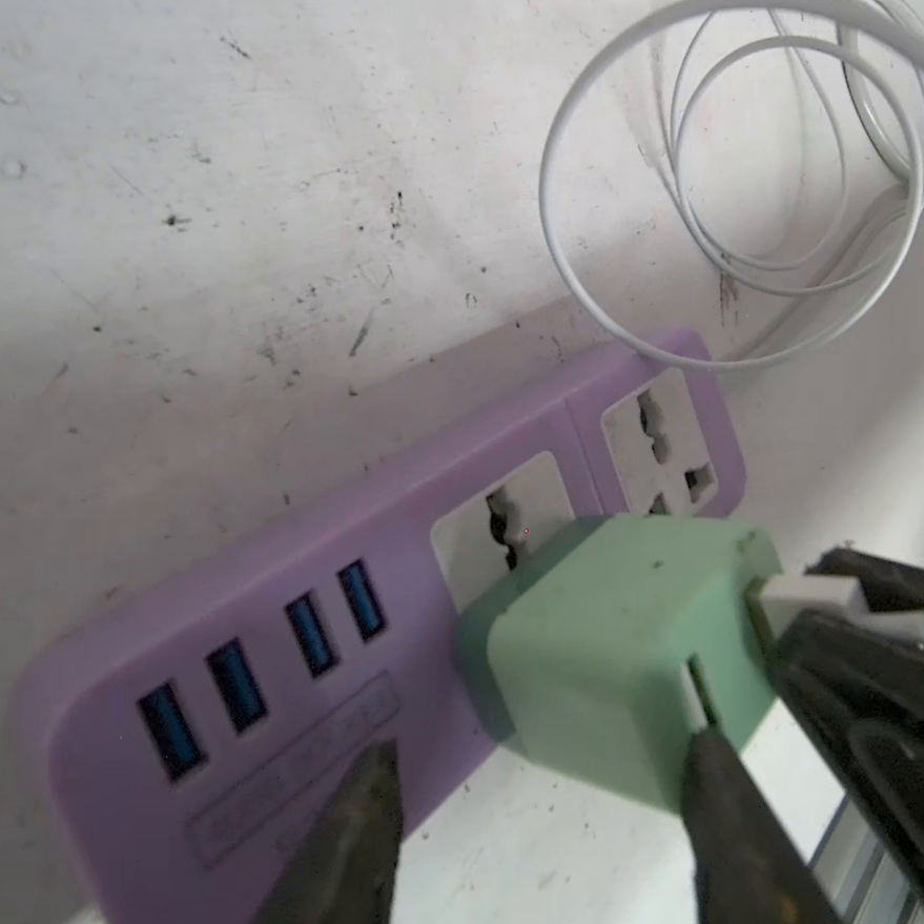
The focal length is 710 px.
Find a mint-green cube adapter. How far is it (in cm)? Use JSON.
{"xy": [604, 649], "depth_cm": 10.2}
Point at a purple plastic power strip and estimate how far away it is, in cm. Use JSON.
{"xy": [184, 845], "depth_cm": 9.5}
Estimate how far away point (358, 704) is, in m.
0.113
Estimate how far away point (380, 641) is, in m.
0.117
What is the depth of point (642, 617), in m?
0.105
